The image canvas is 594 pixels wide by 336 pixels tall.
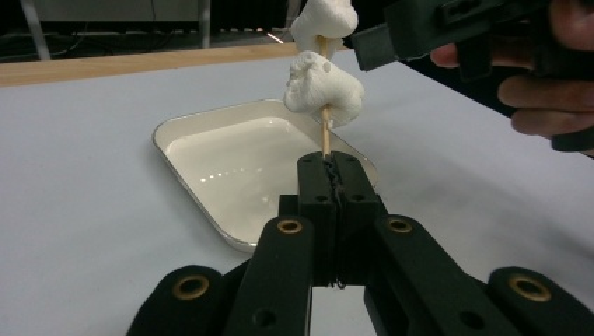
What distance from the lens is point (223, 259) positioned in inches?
7.55

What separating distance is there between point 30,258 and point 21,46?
75.89 inches

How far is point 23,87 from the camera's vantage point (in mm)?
283

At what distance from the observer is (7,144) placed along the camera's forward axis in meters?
0.227

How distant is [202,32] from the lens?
1.663m

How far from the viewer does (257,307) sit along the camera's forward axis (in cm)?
4.9

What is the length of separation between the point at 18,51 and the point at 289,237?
203.9 centimetres

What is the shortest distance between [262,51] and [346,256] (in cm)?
50.5

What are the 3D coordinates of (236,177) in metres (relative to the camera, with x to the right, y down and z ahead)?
(-0.050, 0.007, 0.248)

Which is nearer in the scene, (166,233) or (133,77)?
(166,233)

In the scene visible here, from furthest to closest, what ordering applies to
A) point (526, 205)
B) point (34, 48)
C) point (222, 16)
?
point (222, 16), point (34, 48), point (526, 205)

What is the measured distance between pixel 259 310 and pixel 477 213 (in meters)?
0.288

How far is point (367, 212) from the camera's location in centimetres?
7.6

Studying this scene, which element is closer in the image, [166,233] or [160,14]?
[166,233]

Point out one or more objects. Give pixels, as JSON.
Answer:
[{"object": "wooden skewer", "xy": [324, 132]}]

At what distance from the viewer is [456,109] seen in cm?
45.6

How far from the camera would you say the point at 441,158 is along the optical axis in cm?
33.9

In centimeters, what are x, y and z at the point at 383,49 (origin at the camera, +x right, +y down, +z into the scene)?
(5.6, -7.8, 19.9)
